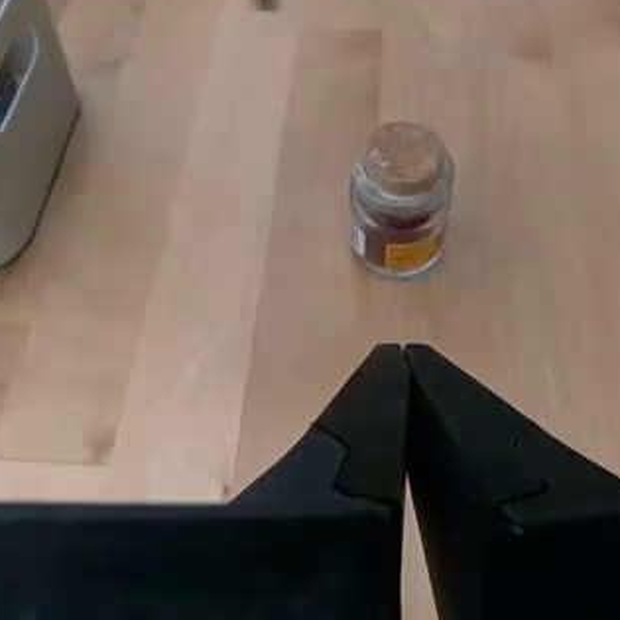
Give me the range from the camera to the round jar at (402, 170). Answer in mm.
229 millimeters.

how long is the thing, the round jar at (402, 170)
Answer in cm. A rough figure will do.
6 centimeters.

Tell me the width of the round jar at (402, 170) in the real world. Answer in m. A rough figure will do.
0.04 meters.

